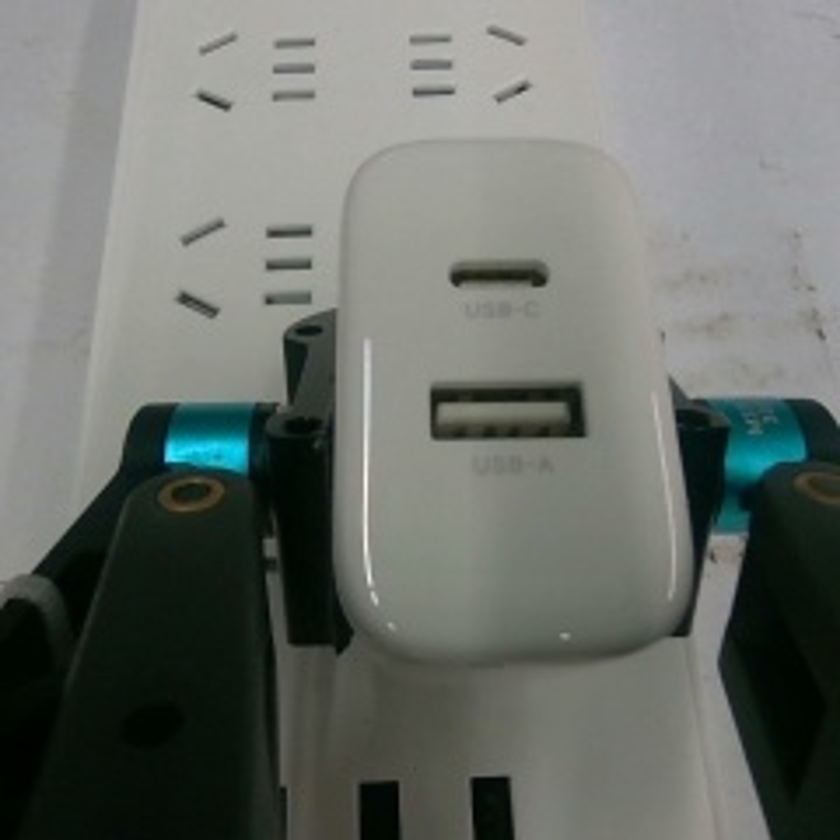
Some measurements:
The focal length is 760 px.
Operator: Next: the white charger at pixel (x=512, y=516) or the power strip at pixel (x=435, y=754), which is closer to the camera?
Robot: The white charger.
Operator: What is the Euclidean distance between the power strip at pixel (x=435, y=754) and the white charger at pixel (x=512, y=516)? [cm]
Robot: Approx. 4.2 centimeters.
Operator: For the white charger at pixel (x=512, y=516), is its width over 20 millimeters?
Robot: Yes.
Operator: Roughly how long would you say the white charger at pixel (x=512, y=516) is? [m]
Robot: Approx. 0.054 meters.
